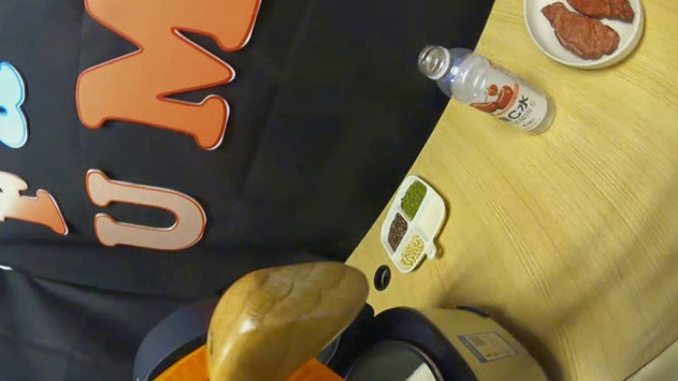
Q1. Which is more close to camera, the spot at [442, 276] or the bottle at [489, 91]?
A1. The bottle at [489, 91]

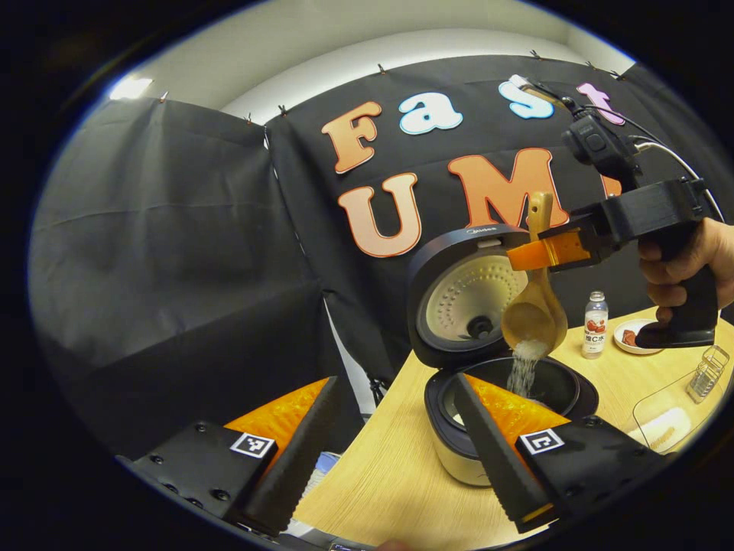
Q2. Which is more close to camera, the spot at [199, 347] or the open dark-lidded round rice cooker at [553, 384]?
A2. The open dark-lidded round rice cooker at [553, 384]

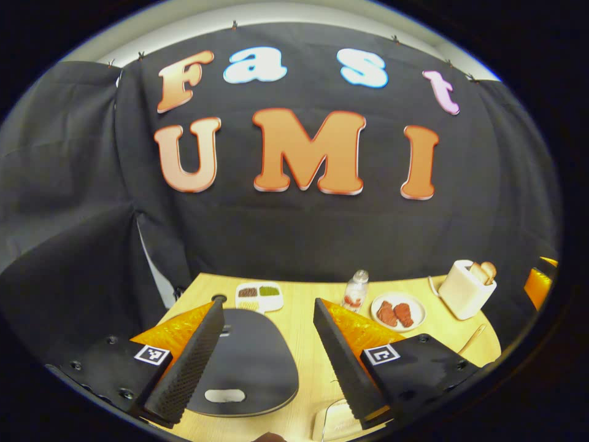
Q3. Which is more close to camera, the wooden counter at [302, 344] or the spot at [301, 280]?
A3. The wooden counter at [302, 344]

